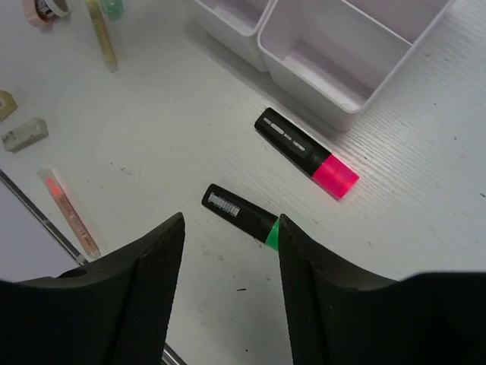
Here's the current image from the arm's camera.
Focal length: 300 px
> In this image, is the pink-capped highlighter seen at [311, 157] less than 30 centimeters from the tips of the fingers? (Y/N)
Y.
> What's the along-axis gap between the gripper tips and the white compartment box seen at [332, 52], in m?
Approx. 0.172 meters.
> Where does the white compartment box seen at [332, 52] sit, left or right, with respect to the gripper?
Right, judging by the image.
